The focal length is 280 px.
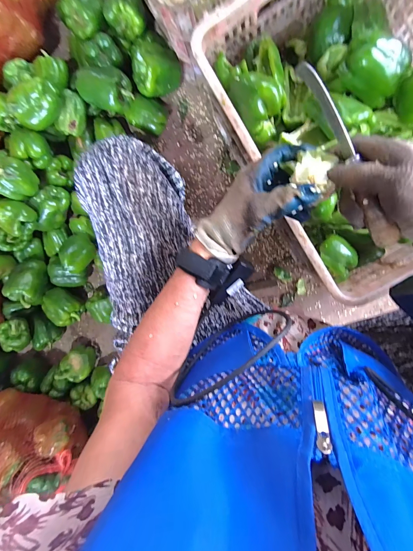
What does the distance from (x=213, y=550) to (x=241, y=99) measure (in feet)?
1.79

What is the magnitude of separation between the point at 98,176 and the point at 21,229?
0.41 m

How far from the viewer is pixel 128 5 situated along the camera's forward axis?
55.0 cm

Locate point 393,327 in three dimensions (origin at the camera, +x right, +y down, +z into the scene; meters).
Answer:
(0.229, 0.061, 0.351)

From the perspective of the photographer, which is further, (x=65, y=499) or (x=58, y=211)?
(x=58, y=211)

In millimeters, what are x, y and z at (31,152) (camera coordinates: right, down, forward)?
(-401, -286, 624)

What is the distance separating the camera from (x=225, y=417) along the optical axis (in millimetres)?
241

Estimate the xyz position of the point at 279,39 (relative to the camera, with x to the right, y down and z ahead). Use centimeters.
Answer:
(15.1, -48.9, 53.7)

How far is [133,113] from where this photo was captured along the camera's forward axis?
0.65m

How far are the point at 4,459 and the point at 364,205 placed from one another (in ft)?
2.69

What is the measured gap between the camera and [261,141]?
0.50 m

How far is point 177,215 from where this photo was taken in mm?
426

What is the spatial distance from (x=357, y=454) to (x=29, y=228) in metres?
0.75

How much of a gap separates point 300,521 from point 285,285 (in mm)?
608

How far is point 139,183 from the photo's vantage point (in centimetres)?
38.1

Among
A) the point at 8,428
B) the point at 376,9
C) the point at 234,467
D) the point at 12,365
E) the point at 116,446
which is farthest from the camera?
the point at 12,365

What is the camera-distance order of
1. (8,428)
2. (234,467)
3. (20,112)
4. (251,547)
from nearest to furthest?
(251,547), (234,467), (20,112), (8,428)

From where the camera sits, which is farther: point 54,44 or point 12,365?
point 12,365

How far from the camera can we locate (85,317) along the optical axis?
0.86 meters

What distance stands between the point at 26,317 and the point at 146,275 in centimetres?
58.7

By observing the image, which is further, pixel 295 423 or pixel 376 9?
pixel 376 9

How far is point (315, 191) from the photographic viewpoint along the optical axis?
267 mm

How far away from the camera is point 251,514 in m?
0.18
